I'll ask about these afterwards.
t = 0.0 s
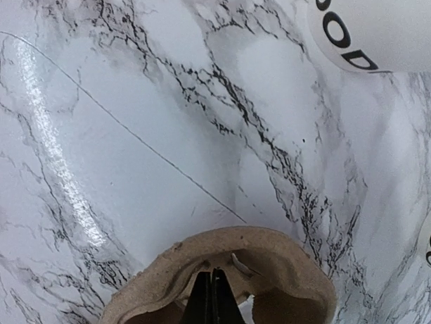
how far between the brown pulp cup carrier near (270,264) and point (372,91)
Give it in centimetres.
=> 12.3 centimetres
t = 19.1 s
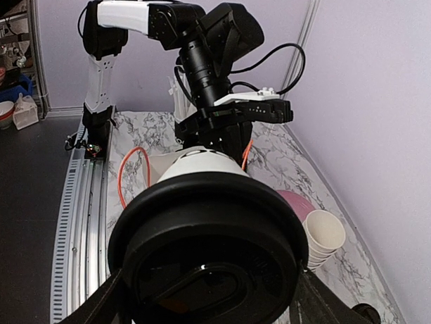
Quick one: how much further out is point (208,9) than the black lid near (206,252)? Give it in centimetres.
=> 66.1 centimetres
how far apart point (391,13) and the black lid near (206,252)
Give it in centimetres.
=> 81.7 centimetres
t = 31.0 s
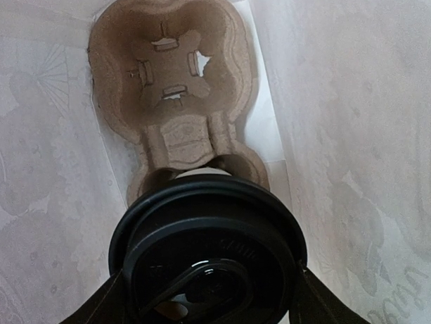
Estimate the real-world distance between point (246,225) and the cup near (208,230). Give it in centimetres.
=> 1.2 centimetres
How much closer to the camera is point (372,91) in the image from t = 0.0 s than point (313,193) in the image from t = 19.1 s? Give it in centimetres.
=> 62.5 centimetres
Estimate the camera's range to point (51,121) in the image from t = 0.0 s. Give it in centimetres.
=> 10.5 centimetres
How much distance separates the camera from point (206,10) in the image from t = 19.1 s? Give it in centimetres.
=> 74.1 centimetres
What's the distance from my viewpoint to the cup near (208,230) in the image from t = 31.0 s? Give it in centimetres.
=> 7.2 centimetres
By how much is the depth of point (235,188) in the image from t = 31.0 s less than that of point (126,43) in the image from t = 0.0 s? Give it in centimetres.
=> 2.3 centimetres
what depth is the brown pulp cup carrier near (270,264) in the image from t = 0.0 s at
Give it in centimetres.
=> 9.7 centimetres
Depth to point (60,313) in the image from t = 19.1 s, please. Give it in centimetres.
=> 35.1 centimetres
